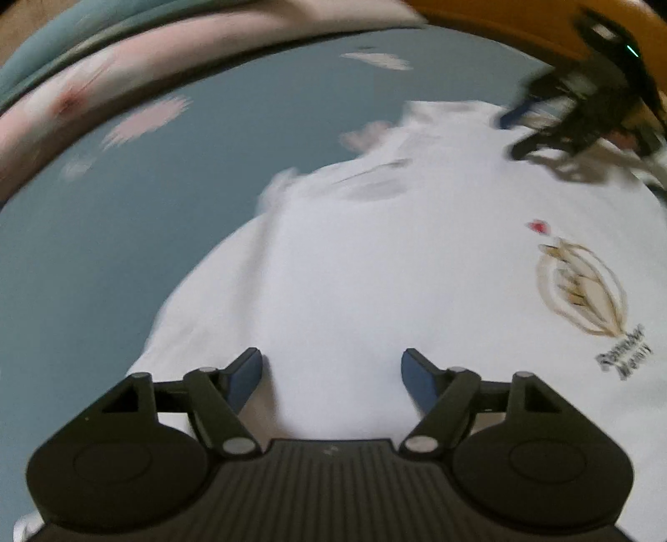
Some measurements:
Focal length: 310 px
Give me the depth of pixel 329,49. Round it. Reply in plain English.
19 inches from the camera.
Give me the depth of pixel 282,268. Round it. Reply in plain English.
Looks like 7 inches.
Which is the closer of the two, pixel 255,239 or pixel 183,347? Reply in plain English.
Pixel 183,347, it seems.
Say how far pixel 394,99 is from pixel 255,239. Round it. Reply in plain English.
Close to 10 inches.
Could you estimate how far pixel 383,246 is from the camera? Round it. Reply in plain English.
Roughly 8 inches.
